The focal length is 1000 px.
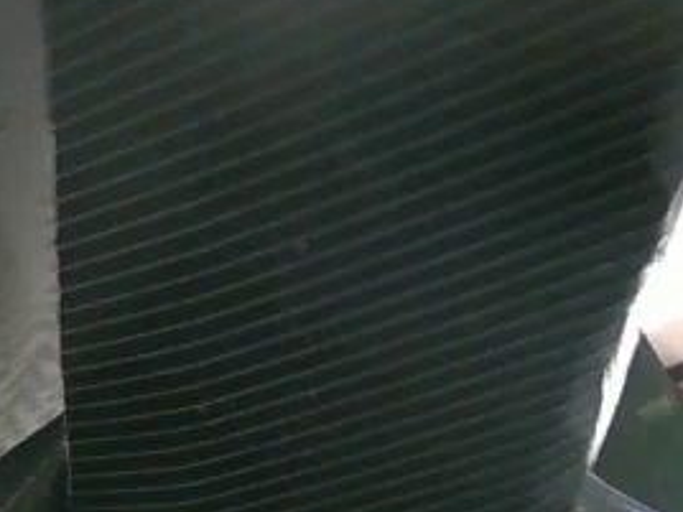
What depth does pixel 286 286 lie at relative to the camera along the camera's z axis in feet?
0.28

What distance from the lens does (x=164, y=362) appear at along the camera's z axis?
90 millimetres

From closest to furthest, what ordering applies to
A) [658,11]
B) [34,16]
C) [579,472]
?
[658,11] → [579,472] → [34,16]

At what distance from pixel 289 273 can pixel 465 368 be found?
0.057ft

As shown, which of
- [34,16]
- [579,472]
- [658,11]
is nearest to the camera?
[658,11]

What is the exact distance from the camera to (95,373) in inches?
3.62

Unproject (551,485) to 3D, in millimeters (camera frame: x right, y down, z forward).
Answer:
(20, 22, 94)

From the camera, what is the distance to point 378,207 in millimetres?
82

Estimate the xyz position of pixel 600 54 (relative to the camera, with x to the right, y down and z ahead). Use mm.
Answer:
(19, -15, 75)

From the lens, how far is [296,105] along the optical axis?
3.12 inches

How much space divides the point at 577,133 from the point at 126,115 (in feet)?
0.12

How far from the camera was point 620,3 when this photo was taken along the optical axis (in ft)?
0.24

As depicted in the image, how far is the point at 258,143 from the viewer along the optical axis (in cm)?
8.1

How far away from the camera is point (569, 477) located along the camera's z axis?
0.09 metres

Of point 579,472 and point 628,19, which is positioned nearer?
point 628,19

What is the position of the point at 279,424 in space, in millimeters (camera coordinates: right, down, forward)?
(-6, 16, 92)

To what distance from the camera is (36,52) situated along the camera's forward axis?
13.6 cm

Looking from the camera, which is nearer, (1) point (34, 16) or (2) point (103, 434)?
(2) point (103, 434)

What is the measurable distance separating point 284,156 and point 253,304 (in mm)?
14

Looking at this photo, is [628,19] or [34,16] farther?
[34,16]
